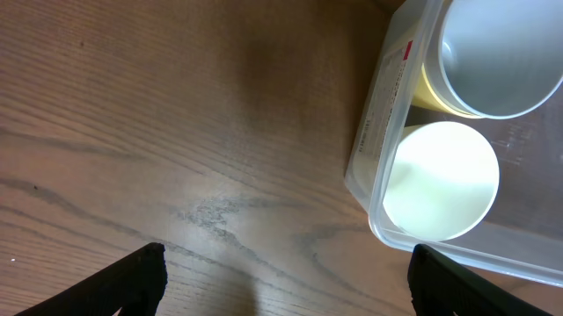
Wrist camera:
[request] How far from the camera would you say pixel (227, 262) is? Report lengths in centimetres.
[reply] I'd say 26.4 cm.
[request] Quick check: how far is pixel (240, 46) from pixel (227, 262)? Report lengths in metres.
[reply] Approximately 0.192 m.
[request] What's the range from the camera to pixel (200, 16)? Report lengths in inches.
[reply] It's roughly 9.2 in from the lens.
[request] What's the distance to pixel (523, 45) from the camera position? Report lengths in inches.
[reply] It's about 7.1 in away.
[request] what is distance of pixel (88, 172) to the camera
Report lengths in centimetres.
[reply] Somewhere near 24.3 cm.
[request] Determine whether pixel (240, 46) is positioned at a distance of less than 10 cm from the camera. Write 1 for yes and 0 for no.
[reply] 0
